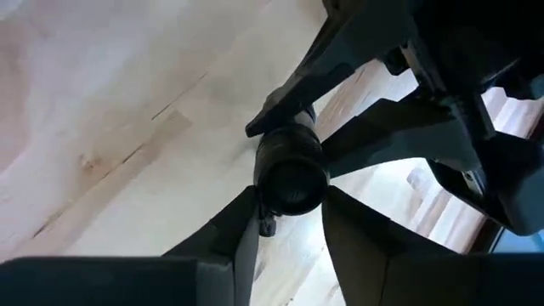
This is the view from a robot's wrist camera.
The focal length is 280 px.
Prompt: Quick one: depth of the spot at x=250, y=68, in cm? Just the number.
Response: 20.6

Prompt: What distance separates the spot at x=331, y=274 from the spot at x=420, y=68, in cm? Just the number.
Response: 21.9

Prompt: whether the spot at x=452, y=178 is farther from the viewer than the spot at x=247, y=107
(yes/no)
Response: no

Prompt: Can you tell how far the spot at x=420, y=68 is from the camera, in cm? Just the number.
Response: 12.5

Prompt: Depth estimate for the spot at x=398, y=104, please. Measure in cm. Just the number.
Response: 14.3

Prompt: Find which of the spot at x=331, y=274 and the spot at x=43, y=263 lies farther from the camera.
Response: spot at x=331, y=274

